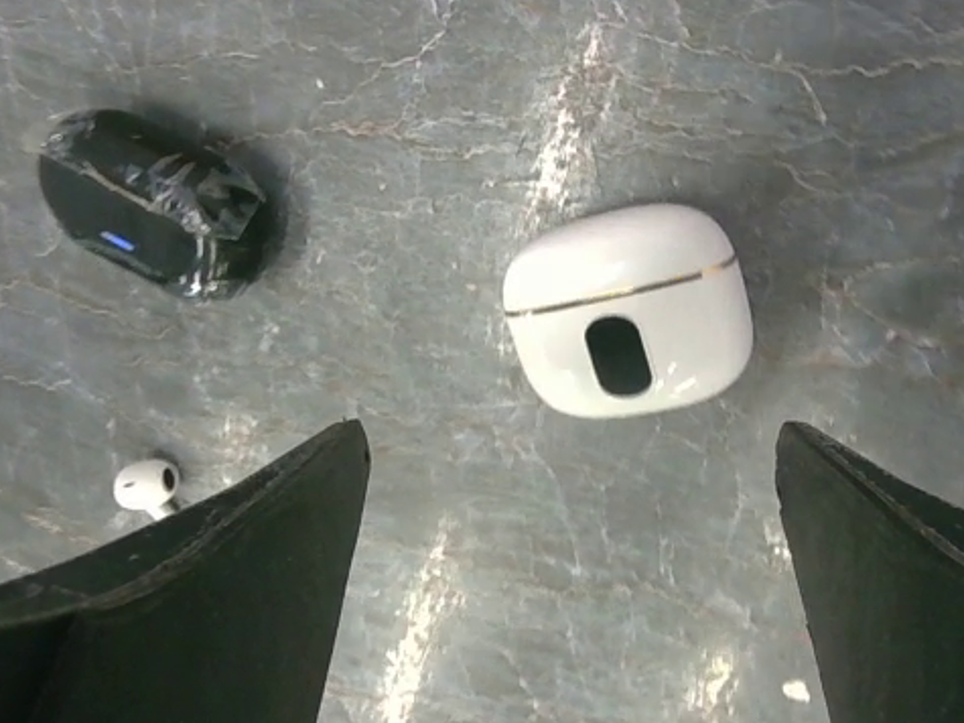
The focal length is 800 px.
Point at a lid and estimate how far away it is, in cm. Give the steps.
Position in the image: (632, 248)
Edge pixels: (503, 281), (718, 227)
Span in the image = √((718 - 503)² + (281 - 227)²) = 222 px
Physical span ≈ 4.8 cm
Distance from the camera = focal length × physical span / span in the image = 800 × 4.8 / 222 = 17.3 cm
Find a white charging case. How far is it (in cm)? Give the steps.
Position in the image: (628, 309)
Edge pixels: (515, 342), (743, 285)
Span in the image = √((743 - 515)² + (342 - 285)²) = 235 px
Physical span ≈ 5.1 cm
Distance from the camera = focal length × physical span / span in the image = 800 × 5.1 / 235 = 17.4 cm
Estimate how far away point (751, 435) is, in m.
0.190
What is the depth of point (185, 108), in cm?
21.1
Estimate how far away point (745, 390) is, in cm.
18.7
